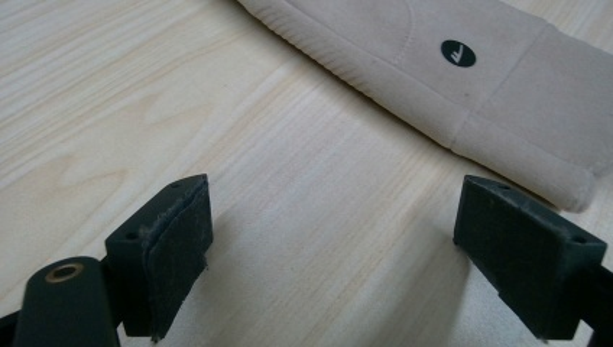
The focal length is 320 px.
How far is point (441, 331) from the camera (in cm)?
9.2
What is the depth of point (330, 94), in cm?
13.3
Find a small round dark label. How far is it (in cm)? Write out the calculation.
Location: (459, 54)
Endpoints: (442, 48), (476, 60)
Apparent size = sqrt((476 - 442)^2 + (60 - 48)^2) = 36 px
Real size ≈ 1.4 cm
Distance from the camera = focal length * real size / apparent size = 320 * 1.4 / 36 = 12.4 cm
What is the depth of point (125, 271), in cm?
6.2
